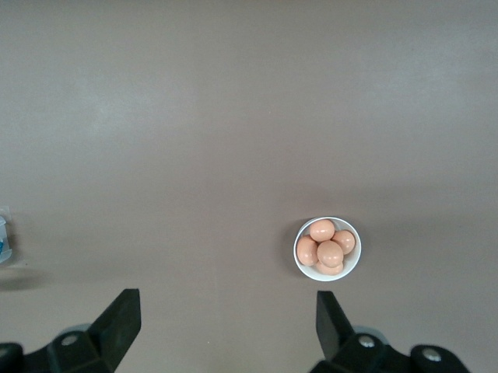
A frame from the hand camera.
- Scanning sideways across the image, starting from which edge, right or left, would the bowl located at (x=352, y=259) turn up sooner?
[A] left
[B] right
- B
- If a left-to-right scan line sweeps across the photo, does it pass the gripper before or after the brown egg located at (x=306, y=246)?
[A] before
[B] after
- A
